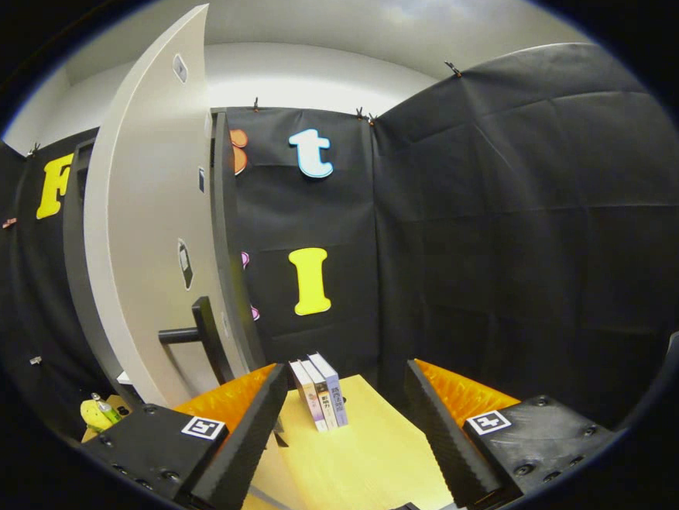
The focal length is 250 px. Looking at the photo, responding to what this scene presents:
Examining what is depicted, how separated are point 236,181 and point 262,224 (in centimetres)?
21.3

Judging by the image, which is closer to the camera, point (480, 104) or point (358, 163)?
point (480, 104)

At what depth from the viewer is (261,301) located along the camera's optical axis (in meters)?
0.92

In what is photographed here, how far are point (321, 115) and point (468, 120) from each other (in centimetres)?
65.6

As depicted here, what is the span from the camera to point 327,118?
40.06 inches

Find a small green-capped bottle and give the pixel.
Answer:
[105, 408]

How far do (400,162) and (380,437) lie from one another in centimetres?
111.1

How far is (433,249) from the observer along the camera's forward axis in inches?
34.69

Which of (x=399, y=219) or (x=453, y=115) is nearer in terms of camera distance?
(x=453, y=115)

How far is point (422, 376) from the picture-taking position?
12.0 centimetres

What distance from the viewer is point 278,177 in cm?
92.9

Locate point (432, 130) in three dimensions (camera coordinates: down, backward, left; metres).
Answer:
(-0.540, -0.804, -0.346)

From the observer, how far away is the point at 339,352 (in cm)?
106.4

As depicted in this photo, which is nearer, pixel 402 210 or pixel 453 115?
pixel 453 115

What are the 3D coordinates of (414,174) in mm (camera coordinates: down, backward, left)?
(-361, -918, -292)

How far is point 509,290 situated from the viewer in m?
0.63

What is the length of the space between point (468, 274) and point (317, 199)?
2.154 feet

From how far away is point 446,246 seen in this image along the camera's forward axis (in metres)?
0.83
